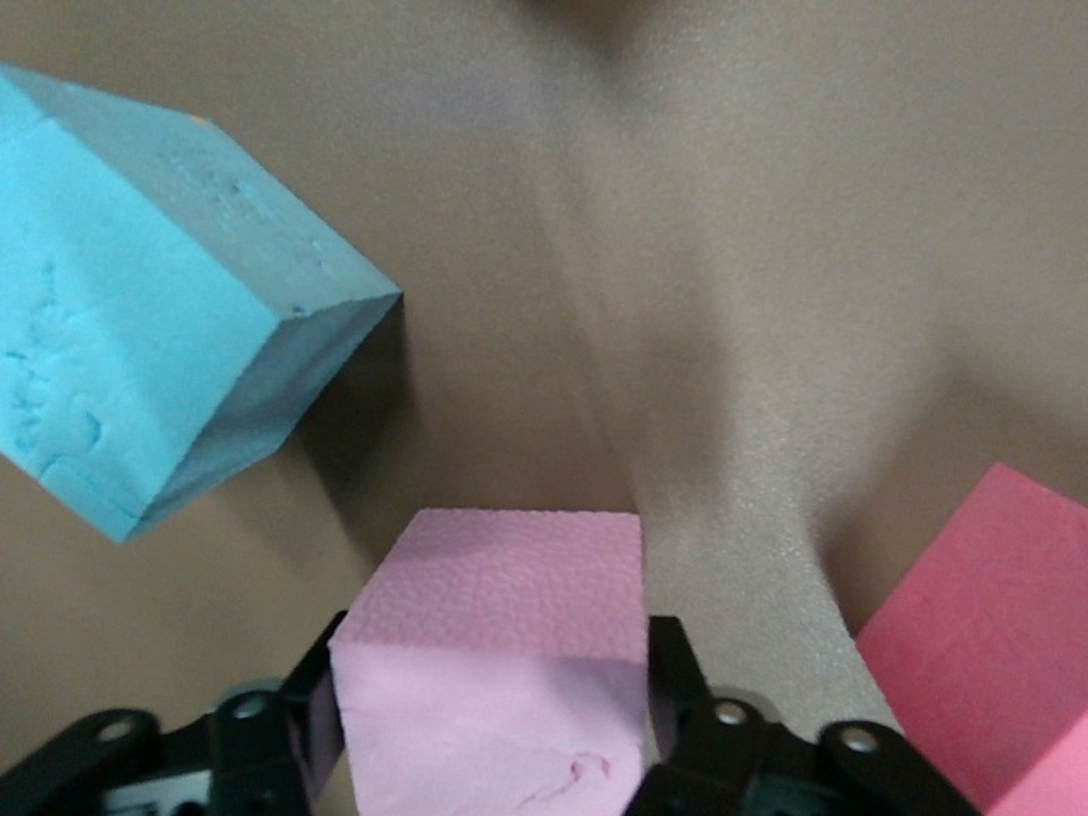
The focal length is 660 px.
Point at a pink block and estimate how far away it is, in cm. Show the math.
Pixel: (488, 650)
Opposite edges: (334, 663), (645, 663)
Span in pixels = 645 - 334 = 311 px
Physical span ≈ 5.8 cm
Distance = focal length · physical span / span in pixels = 660 · 5.8 / 311 = 12.3 cm
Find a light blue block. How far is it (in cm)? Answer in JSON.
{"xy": [182, 306], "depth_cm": 10.9}
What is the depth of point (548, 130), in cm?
15.0
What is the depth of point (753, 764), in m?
0.100
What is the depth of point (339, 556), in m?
0.188
